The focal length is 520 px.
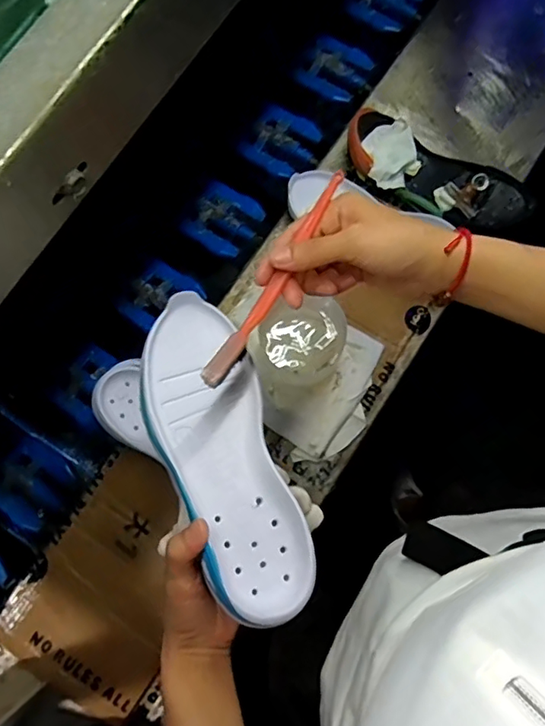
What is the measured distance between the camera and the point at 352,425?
61.0 cm

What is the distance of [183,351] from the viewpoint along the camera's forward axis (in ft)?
1.33

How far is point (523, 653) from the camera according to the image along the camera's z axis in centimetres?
22.5

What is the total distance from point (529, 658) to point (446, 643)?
3.6 cm

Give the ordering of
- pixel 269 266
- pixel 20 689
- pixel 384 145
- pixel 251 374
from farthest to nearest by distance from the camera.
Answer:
pixel 384 145 → pixel 20 689 → pixel 251 374 → pixel 269 266

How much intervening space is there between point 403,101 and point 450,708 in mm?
715

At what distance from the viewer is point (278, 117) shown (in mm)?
749

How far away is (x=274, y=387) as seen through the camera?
0.63 metres

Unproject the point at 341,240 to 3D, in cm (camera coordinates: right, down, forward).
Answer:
(4.4, -7.9, 33.6)

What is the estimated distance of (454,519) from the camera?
457 mm

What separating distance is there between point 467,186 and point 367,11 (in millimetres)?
362

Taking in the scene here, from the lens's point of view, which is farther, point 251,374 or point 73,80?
point 251,374

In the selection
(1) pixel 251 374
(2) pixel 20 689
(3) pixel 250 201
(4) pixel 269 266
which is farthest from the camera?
(3) pixel 250 201

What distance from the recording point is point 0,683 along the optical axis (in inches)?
20.72

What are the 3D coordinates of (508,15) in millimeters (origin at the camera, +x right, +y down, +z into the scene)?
(335, -494, 742)

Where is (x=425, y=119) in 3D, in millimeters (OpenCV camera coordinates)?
(209, -332, 712)

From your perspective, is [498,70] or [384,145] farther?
[498,70]

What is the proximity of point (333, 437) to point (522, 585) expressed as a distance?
1.193 ft

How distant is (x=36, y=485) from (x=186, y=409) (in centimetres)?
36.4

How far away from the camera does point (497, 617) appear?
238 mm

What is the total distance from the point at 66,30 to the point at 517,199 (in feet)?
1.83

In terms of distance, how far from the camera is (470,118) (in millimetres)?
705

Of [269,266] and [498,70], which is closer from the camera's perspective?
[269,266]
